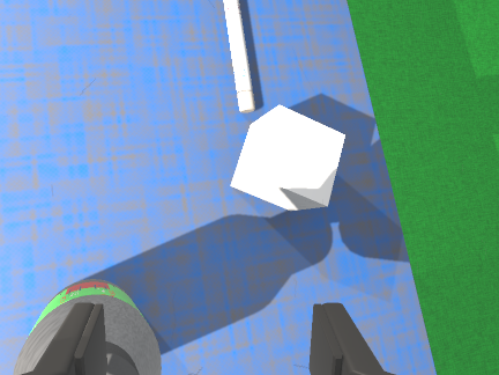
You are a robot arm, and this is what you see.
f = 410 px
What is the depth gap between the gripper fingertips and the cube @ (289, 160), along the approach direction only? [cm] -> Around 11.3 cm to go.
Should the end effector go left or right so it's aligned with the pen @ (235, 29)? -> right
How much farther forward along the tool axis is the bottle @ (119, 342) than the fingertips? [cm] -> 2.0 cm ahead.
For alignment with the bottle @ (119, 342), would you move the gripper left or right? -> Left, judging by the image.
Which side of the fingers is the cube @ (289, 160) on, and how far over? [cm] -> That's 4.2 cm right.
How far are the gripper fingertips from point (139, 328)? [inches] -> 1.8 in, roughly.
